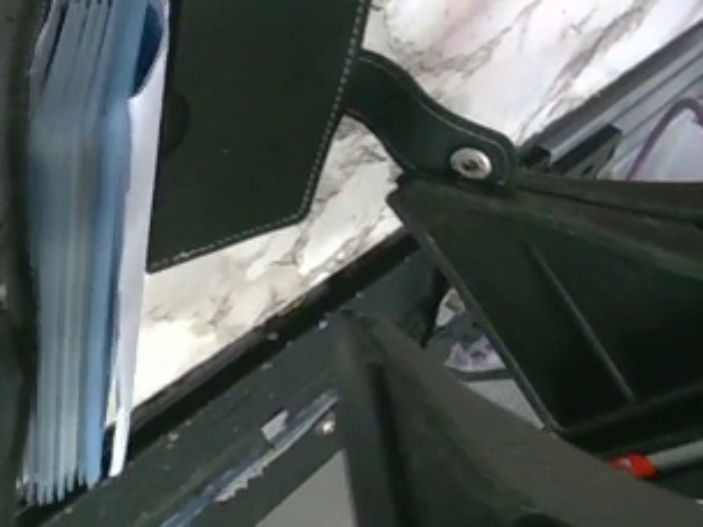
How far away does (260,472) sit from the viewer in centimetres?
41.3

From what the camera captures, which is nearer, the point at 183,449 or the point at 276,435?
the point at 183,449

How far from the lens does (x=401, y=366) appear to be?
118 millimetres

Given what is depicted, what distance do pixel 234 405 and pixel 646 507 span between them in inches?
11.72

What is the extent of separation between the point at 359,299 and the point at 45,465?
10.07 inches

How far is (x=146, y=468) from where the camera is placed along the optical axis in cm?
33.3

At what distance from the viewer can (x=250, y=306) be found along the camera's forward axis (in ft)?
1.07

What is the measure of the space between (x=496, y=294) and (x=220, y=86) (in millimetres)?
91

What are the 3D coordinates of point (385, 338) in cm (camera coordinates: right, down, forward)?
(0.4, 1.0, 13.0)

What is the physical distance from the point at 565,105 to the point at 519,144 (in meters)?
0.04

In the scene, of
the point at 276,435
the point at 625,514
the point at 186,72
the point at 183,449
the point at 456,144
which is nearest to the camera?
the point at 625,514

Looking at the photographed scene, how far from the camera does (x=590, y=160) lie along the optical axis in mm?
574

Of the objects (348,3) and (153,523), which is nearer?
(348,3)

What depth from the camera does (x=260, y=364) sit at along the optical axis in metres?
0.37

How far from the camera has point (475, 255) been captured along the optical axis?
24.3 centimetres

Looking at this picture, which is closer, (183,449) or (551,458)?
(551,458)

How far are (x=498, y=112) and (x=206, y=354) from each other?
188 millimetres

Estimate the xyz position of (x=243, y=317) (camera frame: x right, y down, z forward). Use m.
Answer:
(-0.039, 0.019, 0.327)

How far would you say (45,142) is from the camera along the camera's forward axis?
140 millimetres

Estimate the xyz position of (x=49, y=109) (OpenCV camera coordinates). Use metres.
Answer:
(-0.049, -0.025, 0.142)

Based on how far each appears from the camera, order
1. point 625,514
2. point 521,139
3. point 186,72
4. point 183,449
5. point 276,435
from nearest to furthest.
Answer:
1. point 625,514
2. point 186,72
3. point 183,449
4. point 276,435
5. point 521,139

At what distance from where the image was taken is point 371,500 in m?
0.13

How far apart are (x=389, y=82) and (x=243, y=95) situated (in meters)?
0.04
